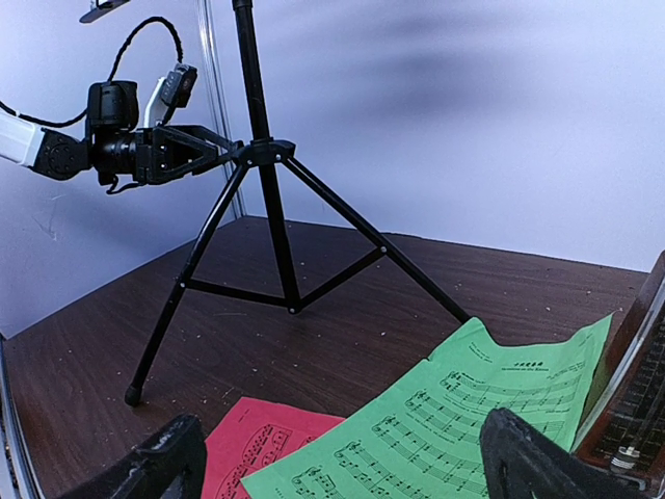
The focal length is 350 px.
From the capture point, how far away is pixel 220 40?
80.1cm

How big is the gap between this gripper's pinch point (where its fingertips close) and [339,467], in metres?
0.21

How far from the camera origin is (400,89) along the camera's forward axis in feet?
1.94

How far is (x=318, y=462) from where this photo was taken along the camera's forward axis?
10.24 inches

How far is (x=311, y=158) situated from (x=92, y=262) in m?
0.56

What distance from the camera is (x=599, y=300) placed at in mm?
396

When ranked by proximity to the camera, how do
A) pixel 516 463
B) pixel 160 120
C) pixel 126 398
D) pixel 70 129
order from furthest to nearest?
pixel 70 129 > pixel 160 120 > pixel 126 398 > pixel 516 463

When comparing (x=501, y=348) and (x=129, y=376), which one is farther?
(x=129, y=376)

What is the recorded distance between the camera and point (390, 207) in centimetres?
69.7

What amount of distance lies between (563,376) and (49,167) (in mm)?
595

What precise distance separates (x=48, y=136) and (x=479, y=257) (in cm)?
66.6

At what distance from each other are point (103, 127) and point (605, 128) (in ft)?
2.32

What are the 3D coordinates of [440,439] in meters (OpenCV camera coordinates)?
(0.088, 0.165, 0.264)

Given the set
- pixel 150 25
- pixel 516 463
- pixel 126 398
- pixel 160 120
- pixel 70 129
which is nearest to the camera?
pixel 516 463

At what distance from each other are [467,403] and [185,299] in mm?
464

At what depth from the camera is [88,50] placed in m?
0.57

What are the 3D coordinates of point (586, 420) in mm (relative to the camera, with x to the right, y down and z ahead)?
(151, 105, 159)

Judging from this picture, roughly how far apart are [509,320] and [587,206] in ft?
0.83

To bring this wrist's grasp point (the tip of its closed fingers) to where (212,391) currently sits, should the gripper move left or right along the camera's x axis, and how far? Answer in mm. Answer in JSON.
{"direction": "left", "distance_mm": 141}

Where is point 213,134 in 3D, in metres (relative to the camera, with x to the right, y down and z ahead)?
(-0.158, -0.143, 0.417)

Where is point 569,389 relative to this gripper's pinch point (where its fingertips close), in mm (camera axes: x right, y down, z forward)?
(175, 53, 121)

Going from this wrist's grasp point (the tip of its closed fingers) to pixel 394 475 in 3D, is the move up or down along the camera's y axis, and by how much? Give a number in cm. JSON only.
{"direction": "down", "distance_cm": 12.7}

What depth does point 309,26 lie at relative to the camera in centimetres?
64.2

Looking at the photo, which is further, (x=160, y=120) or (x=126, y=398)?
(x=160, y=120)

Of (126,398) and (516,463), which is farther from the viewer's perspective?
(126,398)

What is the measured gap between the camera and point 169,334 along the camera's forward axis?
1.521ft

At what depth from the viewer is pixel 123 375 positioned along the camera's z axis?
381mm
